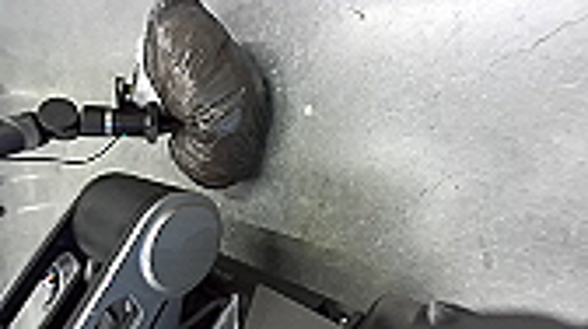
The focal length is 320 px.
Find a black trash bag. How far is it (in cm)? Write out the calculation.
Location: (201, 71)
Edges: (163, 103), (257, 73)
Size in the image = sqrt((257 - 163)**2 + (103 - 73)**2) = 99 px
Physical size ~ 16.7 cm
Distance from the camera = focal length * physical size / size in the image = 320 * 16.7 / 99 = 54.0 cm
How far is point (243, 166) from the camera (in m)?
0.60
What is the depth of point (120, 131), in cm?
60.8
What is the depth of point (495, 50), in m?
0.40
